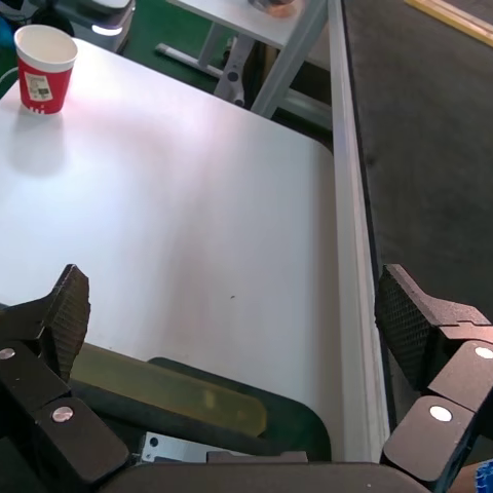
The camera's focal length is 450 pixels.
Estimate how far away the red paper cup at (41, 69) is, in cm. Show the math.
Actual size: about 7.7 cm
Endpoints: (17, 69), (72, 69)
Size in pixels = 72 - 17 = 55 px
Depth = focal length * actual size / size in pixels = 450 * 7.7 / 55 = 63.0 cm
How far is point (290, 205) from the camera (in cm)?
76.3
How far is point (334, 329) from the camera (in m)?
0.624
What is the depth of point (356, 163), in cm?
50.8
